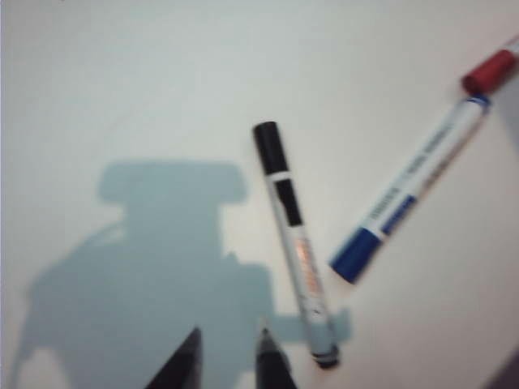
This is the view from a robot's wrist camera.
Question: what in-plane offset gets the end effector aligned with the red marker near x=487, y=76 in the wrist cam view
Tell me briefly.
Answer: Roughly 0.147 meters right and 0.032 meters up.

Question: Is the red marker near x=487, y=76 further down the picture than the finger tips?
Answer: No.

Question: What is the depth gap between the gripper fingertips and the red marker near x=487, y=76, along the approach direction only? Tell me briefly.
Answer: Close to 0.176 meters.

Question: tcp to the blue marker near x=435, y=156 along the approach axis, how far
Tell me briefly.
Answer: Something like 0.144 meters.

